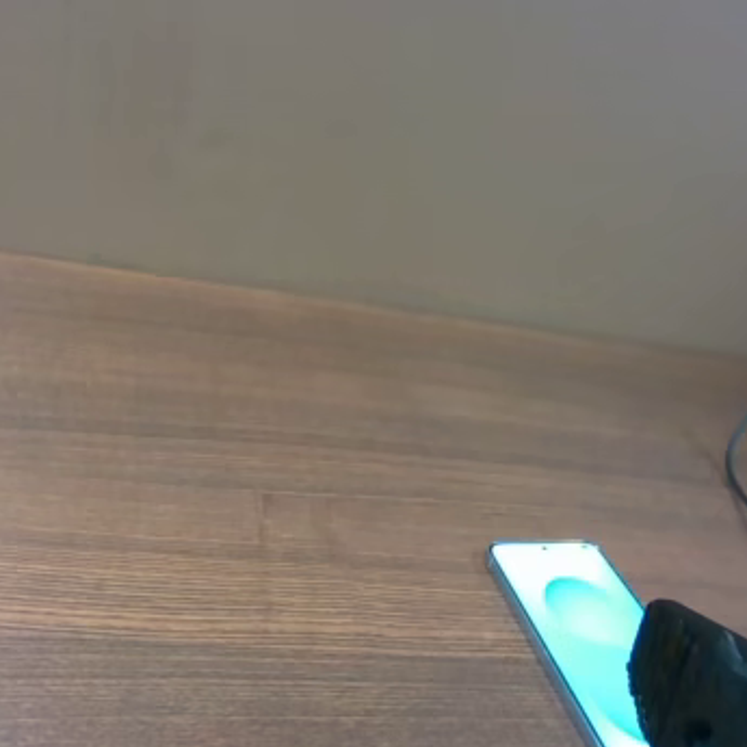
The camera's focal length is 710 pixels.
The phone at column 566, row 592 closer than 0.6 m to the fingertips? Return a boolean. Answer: true
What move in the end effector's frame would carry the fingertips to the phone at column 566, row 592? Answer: right by 0.138 m, down by 0.177 m, forward by 0.205 m
